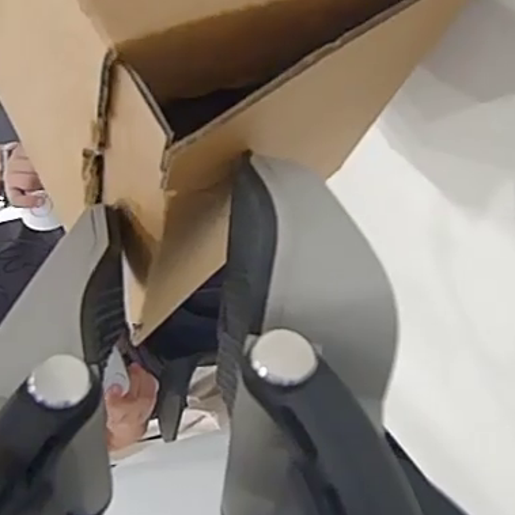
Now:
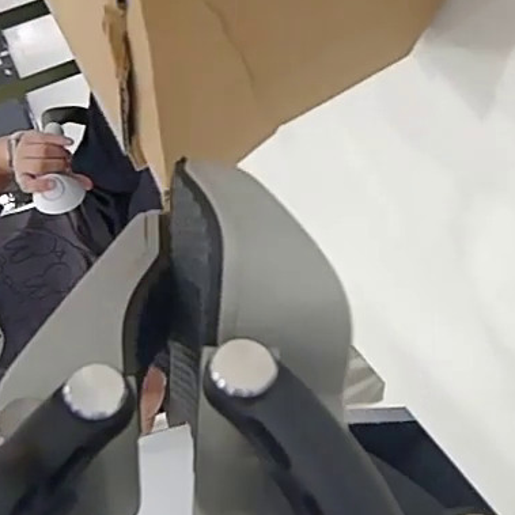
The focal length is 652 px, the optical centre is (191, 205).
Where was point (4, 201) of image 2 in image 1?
out of view
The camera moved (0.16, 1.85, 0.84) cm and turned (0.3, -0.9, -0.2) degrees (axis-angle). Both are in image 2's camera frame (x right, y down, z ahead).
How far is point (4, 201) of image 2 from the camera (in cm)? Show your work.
Same point in image 1: out of view, so can't triangulate
Estimated depth: about 96.9 cm
